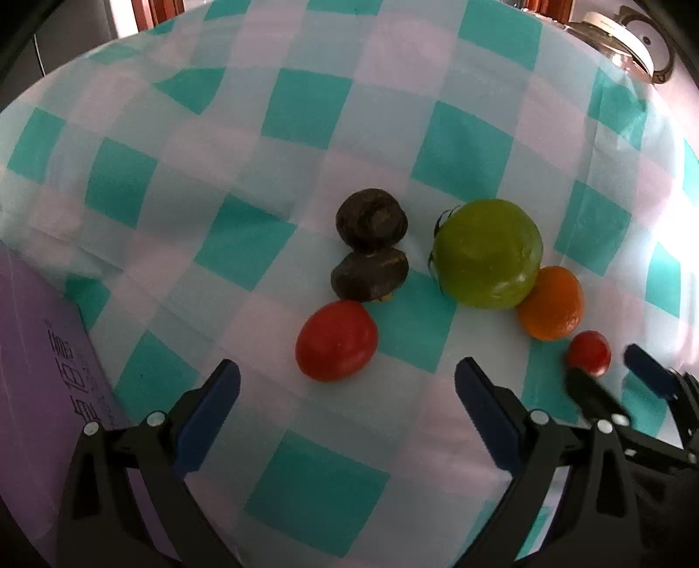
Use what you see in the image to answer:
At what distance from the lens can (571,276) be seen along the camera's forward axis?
0.113 metres

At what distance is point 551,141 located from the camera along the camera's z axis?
120 mm

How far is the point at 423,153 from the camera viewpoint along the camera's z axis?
0.147 metres

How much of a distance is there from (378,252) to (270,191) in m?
0.089

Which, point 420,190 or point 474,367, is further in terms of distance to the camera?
point 420,190

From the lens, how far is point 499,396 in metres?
0.075

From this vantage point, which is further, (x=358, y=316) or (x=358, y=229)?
(x=358, y=229)

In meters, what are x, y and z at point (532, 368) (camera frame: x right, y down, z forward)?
(0.107, 0.046, 0.125)

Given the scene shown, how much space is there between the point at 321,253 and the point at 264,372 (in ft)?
0.248

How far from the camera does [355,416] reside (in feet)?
0.388

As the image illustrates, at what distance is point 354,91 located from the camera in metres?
0.140

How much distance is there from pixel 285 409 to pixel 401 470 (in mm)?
64

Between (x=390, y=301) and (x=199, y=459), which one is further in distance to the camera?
(x=390, y=301)

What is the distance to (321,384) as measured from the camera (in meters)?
0.126

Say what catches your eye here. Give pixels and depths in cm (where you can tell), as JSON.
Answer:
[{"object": "purple tray", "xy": [39, 372]}, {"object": "orange fruit", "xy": [553, 304], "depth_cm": 11.0}, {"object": "larger red tomato", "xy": [337, 341], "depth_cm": 11.0}, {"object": "teal-and-white checked tablecloth", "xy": [306, 109], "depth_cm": 15.1}, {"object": "small red tomato", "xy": [589, 352]}, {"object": "big green tomato", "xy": [487, 254], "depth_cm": 10.9}]

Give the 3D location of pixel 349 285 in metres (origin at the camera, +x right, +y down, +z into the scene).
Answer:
(0.000, -0.001, 0.124)

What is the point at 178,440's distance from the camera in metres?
0.057

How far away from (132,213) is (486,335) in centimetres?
24.7
